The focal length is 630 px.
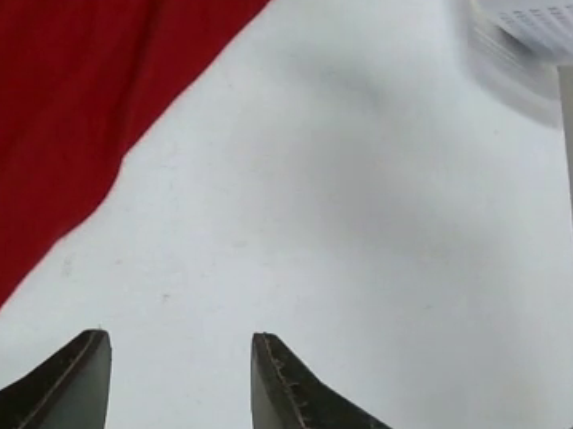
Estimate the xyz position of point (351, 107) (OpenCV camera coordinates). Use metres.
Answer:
(0.040, -0.067, 0.416)

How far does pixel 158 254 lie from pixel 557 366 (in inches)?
20.63

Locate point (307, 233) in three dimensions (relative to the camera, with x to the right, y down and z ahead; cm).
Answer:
(1.1, 1.2, 36.6)

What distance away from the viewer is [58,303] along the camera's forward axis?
23.6 centimetres

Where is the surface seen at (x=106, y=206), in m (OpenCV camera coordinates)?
(-0.077, -0.004, 0.261)

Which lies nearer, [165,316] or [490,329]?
[165,316]

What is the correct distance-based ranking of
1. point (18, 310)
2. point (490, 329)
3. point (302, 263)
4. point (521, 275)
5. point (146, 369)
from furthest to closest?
point (521, 275), point (490, 329), point (302, 263), point (146, 369), point (18, 310)

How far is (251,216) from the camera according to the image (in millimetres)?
331

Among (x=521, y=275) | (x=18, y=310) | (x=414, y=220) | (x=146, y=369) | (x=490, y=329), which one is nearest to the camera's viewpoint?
(x=18, y=310)

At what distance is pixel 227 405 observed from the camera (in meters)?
0.301

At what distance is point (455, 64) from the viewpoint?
1.780 feet

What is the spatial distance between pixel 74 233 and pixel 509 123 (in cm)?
48.2

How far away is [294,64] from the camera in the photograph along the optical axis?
0.375m

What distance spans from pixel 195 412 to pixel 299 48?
0.216m

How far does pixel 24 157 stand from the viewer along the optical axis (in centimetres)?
23.0

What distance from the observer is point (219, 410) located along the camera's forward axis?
29.7cm

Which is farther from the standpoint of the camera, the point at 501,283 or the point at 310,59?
the point at 501,283

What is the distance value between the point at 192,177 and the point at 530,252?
0.434 meters

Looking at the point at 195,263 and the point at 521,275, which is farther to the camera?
the point at 521,275

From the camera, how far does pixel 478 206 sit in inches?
21.56

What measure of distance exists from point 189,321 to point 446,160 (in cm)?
29.2

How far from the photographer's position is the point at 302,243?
0.362 meters

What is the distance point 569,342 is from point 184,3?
0.572 meters
